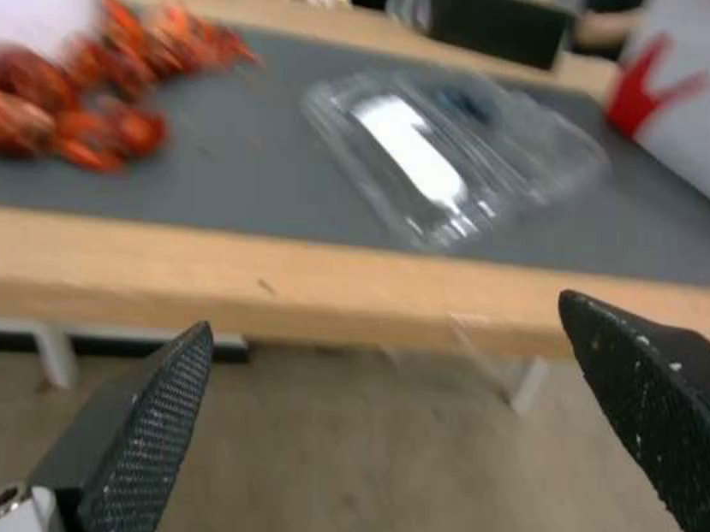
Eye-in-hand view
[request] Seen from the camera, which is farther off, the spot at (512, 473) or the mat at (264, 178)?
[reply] spot at (512, 473)
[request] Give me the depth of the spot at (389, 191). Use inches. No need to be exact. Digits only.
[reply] 13
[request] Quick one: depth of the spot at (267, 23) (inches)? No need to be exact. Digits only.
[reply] 24
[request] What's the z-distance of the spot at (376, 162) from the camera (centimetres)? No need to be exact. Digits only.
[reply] 37
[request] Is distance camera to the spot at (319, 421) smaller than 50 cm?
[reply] no
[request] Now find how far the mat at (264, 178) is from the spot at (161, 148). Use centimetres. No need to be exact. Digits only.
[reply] 8
